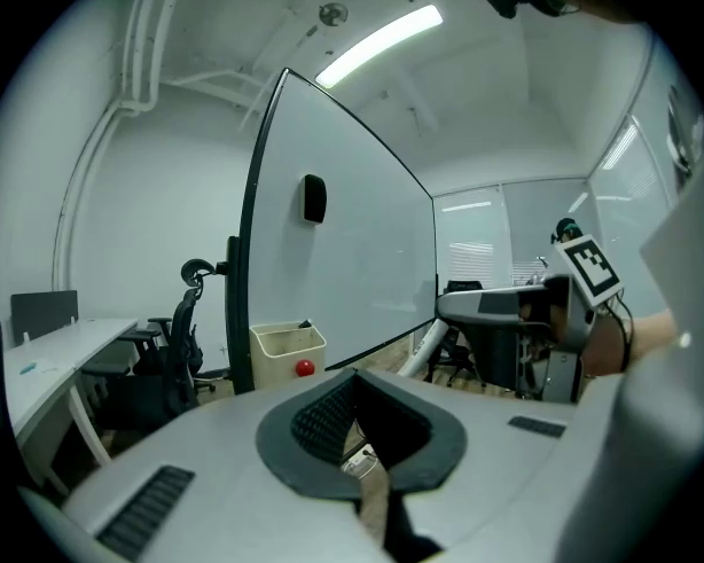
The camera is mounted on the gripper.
Please tell me the depth of the point at x=381, y=145 as seen from the camera.
A: 138.6 cm
B: 65.6 cm
B: 65.6 cm

Please tell me the depth of the point at x=476, y=307 as seen from the camera.
A: 33.4 cm
B: 9.0 cm
C: 14.0 cm
D: 21.6 cm
C: 14.0 cm

Please tell me the depth of the point at x=213, y=390 as seen from the camera.
A: 132.8 cm
B: 253.0 cm
A: 132.8 cm

Please tell me the depth of the point at x=436, y=192 as seen from the camera.
A: 134.1 cm
B: 414.4 cm
C: 728.6 cm
D: 235.7 cm
D: 235.7 cm

Please tell me the depth of the point at x=479, y=315 as seen from the camera.
A: 6.2 cm
B: 13.6 cm
C: 1.3 cm
D: 2.8 cm
B: 13.6 cm

Please tell me the depth of the point at x=204, y=232 as seen from the camera.
A: 91.8 cm
B: 403.7 cm
C: 150.4 cm
D: 246.4 cm
C: 150.4 cm

What's the z-distance of the point at x=345, y=327 from the camera?
A: 49.1 cm
B: 27.2 cm
A: 49.1 cm

